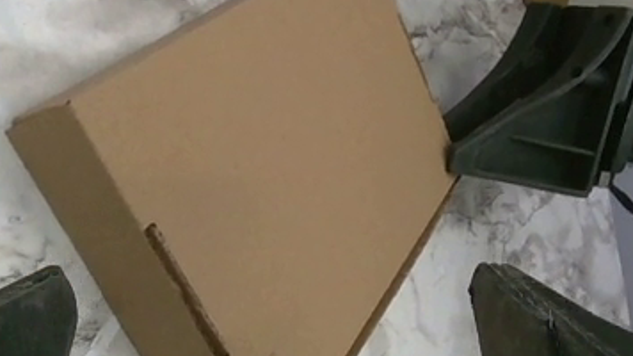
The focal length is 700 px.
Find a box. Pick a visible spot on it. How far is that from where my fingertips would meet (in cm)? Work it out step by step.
Where the fingertips would meet: at (273, 279), depth ≈ 14.9 cm
Box: at (248, 182), depth ≈ 23.4 cm
Forward = object depth - fingertip depth = 23.4 - 14.9 = 8.5 cm
Right of the fingertips ≈ -1.3 cm
Down from the fingertips ≈ -2.2 cm
Straight-line distance = √(forward² + right² + down²) = √(8.5² + (-1.3)² + (-2.2)²) = 8.9 cm
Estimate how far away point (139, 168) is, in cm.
19.9
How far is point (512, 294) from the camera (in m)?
0.125
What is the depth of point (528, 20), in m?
0.408
